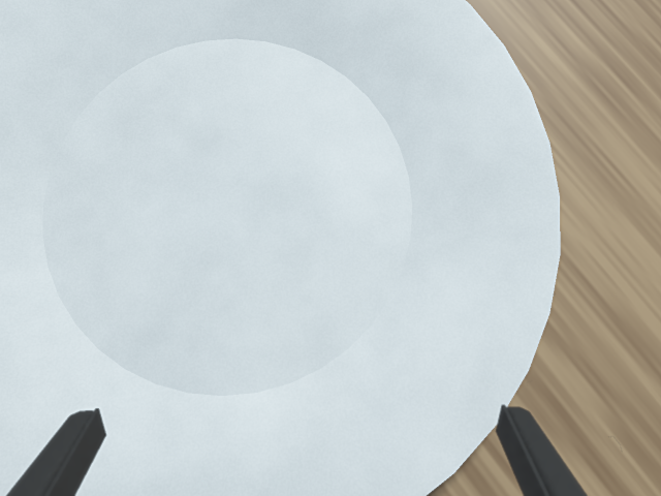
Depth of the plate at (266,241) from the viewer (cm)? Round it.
Roughly 18cm
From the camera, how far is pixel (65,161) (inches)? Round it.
Roughly 7in
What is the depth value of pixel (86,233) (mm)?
Roughly 183mm
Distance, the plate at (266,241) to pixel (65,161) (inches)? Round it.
Roughly 4in
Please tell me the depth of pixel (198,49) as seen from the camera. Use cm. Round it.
Roughly 20cm
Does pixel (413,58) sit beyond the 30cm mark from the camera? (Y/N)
N
